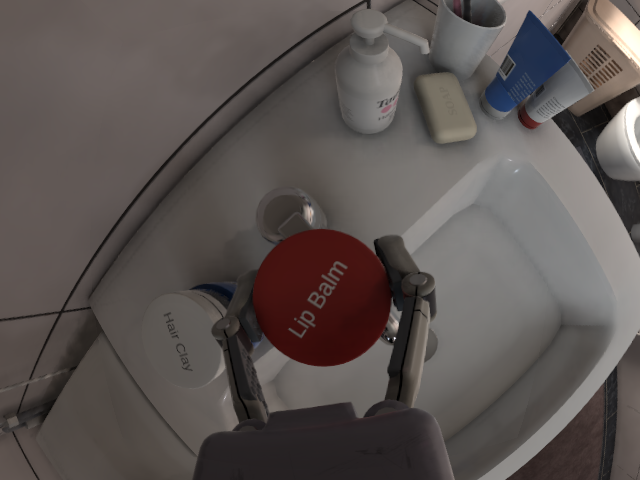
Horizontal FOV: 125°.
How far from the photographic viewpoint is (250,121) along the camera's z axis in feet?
1.037

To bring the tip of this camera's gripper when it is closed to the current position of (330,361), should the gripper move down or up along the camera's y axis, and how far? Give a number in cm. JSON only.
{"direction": "down", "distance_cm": 3.0}

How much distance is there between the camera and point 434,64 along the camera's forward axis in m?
0.283

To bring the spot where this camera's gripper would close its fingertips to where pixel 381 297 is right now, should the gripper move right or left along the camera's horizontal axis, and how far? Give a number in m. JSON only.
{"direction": "right", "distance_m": 0.023}

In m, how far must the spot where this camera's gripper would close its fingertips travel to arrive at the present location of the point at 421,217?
0.191

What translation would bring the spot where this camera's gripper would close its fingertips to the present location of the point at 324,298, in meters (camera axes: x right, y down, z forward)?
(0.001, 0.004, -0.017)

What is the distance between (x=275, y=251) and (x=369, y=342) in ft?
0.170

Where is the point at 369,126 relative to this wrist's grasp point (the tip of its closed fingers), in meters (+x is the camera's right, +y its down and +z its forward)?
(0.049, -0.132, 0.145)

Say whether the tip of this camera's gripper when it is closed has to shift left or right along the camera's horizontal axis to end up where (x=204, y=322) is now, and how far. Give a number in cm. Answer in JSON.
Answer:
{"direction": "left", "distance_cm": 8.3}

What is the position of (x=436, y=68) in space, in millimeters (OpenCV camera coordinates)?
(138, -203, 285)

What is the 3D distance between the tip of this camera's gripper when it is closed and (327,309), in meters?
0.019

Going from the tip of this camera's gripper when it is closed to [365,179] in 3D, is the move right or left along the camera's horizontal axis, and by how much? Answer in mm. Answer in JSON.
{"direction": "right", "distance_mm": 46}

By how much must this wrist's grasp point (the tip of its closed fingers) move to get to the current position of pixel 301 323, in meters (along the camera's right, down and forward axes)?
(-0.008, 0.014, -0.016)

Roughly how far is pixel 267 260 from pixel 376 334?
0.171 ft

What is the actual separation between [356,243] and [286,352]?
5.2 centimetres

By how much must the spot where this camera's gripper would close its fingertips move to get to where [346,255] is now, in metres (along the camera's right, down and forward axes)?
(0.010, -0.013, -0.016)

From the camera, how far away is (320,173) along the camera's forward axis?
301 mm

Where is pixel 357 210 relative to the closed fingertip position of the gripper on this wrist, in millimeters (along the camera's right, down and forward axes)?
(37, -48, 165)

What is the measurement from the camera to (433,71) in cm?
29.0

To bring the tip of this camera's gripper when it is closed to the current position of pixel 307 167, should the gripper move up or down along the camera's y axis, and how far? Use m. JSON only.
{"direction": "up", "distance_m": 0.095}
